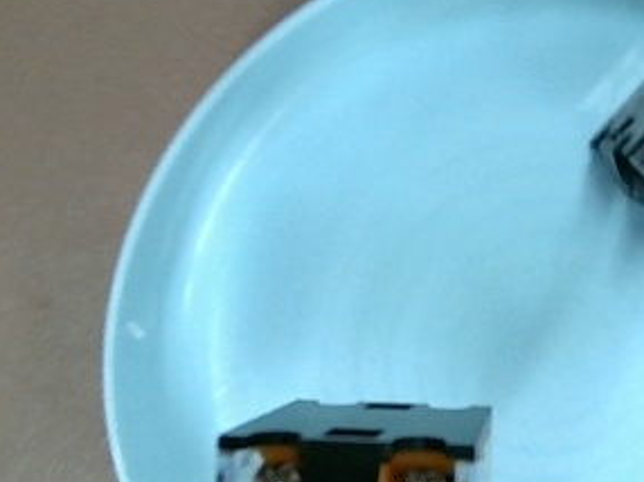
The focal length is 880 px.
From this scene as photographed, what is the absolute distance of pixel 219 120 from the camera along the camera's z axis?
169 mm

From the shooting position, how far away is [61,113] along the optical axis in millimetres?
188

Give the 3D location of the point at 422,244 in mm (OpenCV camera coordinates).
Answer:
(22, 1, 187)

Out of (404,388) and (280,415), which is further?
(404,388)

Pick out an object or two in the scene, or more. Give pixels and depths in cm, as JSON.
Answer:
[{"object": "blue plate", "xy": [422, 215], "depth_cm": 18.5}]

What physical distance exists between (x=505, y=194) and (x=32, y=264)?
0.330ft

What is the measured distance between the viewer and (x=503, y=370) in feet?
0.635

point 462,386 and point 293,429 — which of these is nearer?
point 293,429

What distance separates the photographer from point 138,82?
18.5cm

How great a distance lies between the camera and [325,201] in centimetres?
18.5

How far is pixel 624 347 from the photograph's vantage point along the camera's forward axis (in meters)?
0.191

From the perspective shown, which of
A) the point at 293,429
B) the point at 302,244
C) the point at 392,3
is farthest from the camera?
the point at 302,244

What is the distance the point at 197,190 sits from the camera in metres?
0.179

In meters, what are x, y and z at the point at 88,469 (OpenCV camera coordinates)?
(-0.051, 0.051, 0.206)

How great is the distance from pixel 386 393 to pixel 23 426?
8.0 centimetres

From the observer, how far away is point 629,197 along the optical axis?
18.2 cm

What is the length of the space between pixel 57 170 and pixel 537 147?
9.9cm
